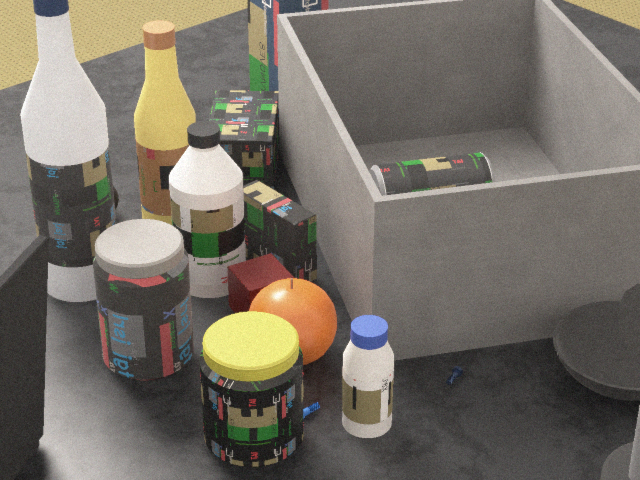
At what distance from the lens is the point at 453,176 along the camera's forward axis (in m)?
1.38

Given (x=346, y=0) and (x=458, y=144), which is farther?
(x=346, y=0)

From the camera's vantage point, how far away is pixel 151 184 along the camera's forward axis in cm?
133.7

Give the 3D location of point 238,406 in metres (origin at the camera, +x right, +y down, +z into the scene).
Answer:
(-0.064, 0.131, 1.061)

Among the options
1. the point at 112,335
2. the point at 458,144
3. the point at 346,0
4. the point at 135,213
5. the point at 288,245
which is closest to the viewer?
the point at 112,335

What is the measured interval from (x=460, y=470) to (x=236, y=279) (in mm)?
289

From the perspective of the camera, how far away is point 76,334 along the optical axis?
1.25 m

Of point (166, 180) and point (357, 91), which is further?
point (357, 91)

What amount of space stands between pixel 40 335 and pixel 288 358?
19.3 cm

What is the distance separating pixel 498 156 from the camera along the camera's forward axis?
5.025 feet

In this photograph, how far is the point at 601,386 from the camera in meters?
1.14

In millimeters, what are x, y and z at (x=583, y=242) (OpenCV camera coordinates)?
(234, 2, 1199)

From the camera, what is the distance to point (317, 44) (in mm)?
1473

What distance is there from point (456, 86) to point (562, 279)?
0.39m

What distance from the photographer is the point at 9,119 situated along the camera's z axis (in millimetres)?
1613

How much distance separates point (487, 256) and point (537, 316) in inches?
3.57

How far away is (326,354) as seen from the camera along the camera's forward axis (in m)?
1.23

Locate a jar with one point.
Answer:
[252, 389]
